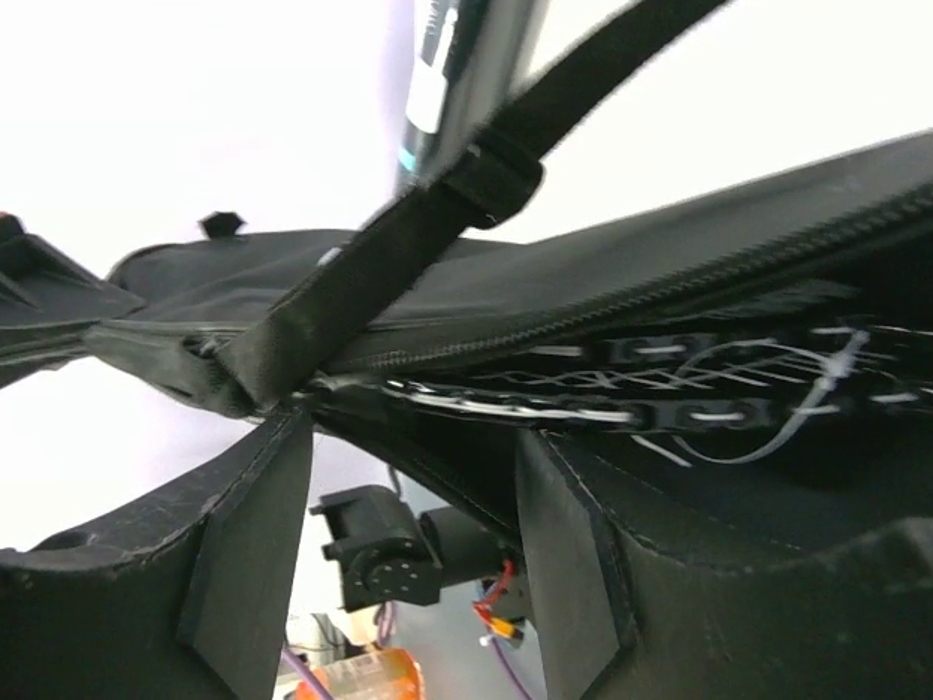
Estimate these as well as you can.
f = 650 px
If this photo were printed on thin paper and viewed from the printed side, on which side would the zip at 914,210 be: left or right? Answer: right
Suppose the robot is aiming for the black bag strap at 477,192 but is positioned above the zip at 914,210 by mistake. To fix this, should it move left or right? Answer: left
